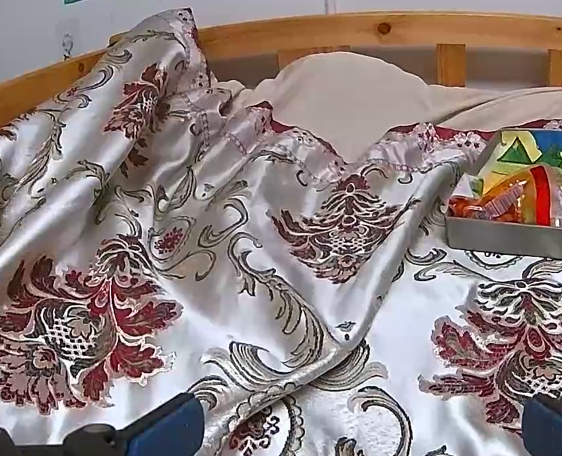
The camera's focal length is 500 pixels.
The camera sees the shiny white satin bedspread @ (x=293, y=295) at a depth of 359 millimetres.
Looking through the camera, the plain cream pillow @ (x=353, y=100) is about 698 millimetres away.
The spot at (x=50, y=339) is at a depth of 317 millimetres.
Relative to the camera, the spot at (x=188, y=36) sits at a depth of 749 millimetres.
